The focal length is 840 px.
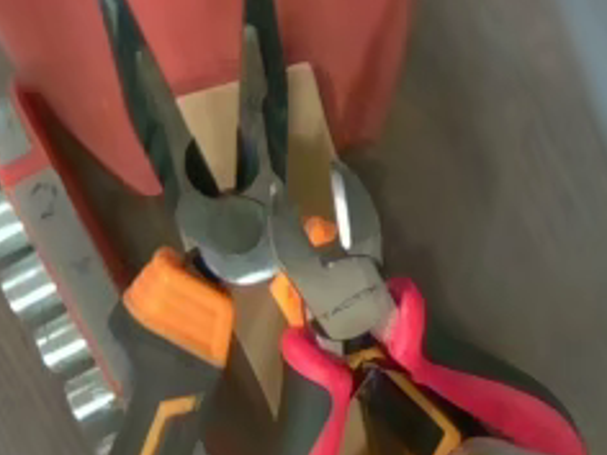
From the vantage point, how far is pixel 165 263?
0.493ft

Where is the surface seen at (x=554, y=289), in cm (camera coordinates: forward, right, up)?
(19.2, 5.9, -1.4)

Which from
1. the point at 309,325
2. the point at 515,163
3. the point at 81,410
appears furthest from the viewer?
the point at 515,163

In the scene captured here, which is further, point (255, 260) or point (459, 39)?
point (459, 39)

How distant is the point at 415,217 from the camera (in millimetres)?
190

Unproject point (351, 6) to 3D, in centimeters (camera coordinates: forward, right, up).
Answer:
(17.6, 1.0, 4.7)

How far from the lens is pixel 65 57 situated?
0.584ft

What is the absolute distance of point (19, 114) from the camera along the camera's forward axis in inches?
6.80

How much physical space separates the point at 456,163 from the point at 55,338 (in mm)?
95

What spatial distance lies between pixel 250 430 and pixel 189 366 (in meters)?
0.02

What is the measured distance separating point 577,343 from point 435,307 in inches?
1.37

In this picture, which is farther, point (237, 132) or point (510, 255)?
point (510, 255)

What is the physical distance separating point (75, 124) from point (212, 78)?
30 mm

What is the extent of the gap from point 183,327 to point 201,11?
69 millimetres

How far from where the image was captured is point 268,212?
0.490 feet

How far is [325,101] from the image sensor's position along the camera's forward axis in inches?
6.84

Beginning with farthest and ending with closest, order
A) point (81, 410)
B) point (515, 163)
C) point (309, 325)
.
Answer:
point (515, 163) → point (81, 410) → point (309, 325)

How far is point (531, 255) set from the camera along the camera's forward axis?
0.19 m

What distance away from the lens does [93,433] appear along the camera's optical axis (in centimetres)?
18.7

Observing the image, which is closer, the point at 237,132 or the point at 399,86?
the point at 237,132

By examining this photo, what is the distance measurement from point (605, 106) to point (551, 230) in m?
0.03

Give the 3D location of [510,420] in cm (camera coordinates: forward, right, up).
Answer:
(14.8, 3.7, -3.4)

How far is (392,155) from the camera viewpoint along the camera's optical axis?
0.19m
